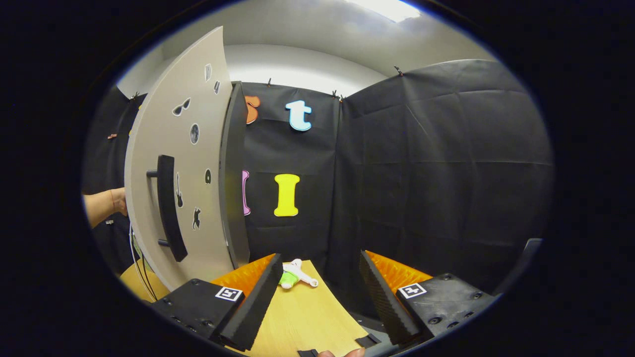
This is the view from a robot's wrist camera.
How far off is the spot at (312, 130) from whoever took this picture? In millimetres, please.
1120 millimetres
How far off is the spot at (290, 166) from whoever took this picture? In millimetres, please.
1052 millimetres
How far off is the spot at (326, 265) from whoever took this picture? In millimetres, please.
1187 millimetres
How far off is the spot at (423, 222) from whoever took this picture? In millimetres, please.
566 millimetres
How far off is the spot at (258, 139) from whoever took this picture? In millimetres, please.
948 millimetres
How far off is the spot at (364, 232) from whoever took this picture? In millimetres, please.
877 millimetres
